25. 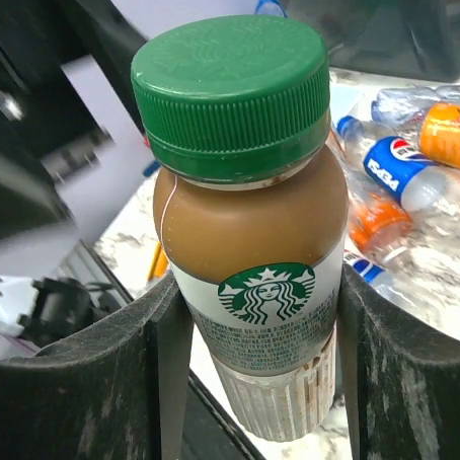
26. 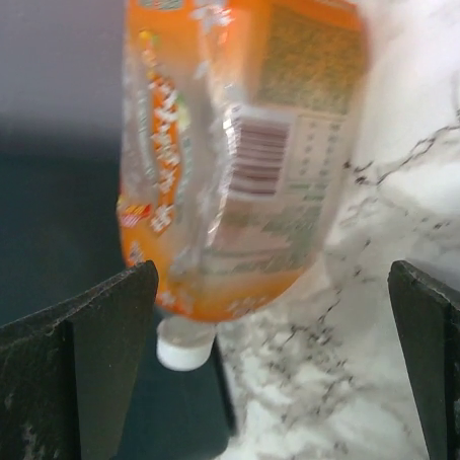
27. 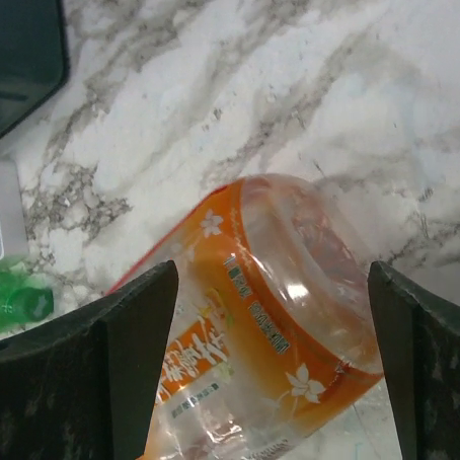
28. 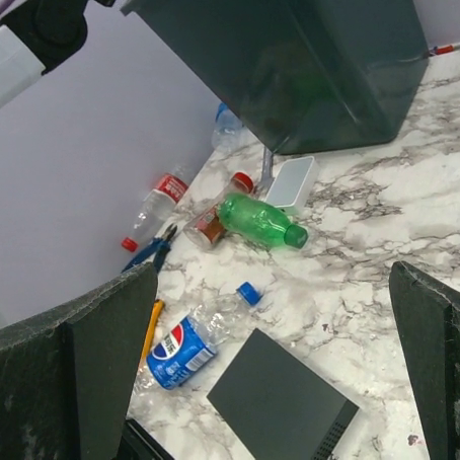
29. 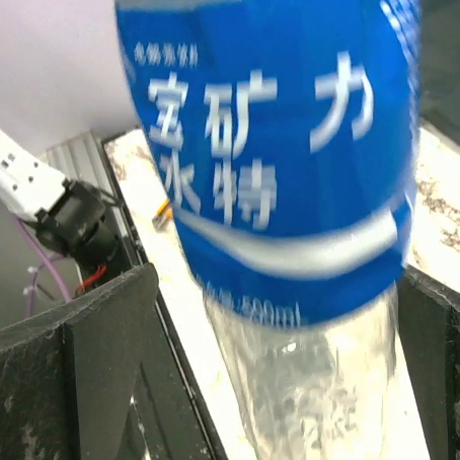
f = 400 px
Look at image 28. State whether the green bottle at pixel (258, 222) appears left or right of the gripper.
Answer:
left
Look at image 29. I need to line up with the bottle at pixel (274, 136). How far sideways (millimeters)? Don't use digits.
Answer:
four millimetres to the right
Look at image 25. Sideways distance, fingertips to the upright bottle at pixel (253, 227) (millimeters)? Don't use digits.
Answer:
one millimetre to the left
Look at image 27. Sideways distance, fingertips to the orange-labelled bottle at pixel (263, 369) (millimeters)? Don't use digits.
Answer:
three millimetres to the left
